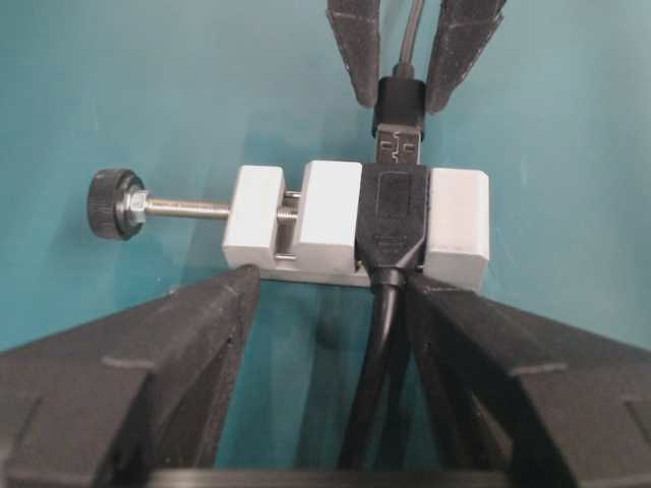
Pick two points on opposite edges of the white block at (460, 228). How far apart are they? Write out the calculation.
Physical span ≈ 1.4 cm
Edges: (428, 226), (488, 231)
Span in pixels = √((488 − 428)² + (231 − 226)²) = 60 px
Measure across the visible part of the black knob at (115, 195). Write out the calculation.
Physical span ≈ 1.5 cm
Edges: (115, 169), (115, 239)
Span in pixels = 239 − 169 = 70 px
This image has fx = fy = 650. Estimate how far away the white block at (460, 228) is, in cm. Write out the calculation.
Distance from the camera = focal length × physical span ÷ span in pixels = 650 × 1.4 ÷ 60 = 15.2 cm
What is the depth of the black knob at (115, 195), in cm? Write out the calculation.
Distance from the camera = focal length × physical span ÷ span in pixels = 650 × 1.5 ÷ 70 = 13.9 cm
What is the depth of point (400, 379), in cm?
15.9
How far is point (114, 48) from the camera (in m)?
0.200
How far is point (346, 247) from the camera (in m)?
0.153
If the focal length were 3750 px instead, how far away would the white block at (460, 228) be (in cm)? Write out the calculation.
Distance from the camera = focal length × physical span ÷ span in pixels = 3750 × 1.4 ÷ 60 = 87.5 cm
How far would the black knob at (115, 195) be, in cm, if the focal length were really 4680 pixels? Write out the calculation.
Distance from the camera = focal length × physical span ÷ span in pixels = 4680 × 1.5 ÷ 70 = 100.3 cm
